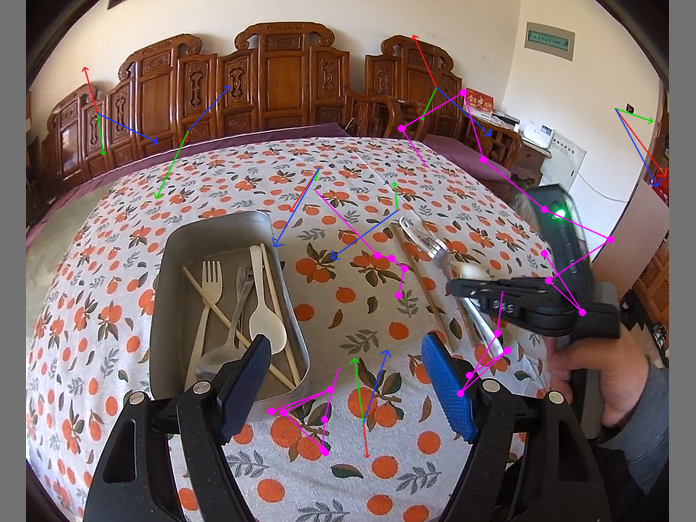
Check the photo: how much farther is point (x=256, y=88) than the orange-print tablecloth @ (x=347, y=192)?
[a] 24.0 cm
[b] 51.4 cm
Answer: [b]
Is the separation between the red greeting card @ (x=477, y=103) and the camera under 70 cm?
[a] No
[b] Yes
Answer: [a]
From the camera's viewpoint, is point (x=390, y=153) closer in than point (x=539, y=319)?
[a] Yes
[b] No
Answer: [b]
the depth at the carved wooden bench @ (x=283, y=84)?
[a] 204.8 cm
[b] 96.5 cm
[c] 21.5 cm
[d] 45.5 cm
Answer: [b]
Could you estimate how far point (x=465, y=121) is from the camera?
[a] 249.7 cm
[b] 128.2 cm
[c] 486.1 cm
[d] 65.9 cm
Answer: [b]
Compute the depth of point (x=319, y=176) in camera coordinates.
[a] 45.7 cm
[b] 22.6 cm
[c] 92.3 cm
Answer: [a]
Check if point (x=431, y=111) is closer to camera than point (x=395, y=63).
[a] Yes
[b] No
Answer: [b]
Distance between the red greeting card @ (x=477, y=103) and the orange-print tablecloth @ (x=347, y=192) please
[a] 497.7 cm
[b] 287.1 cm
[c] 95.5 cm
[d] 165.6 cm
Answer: [d]
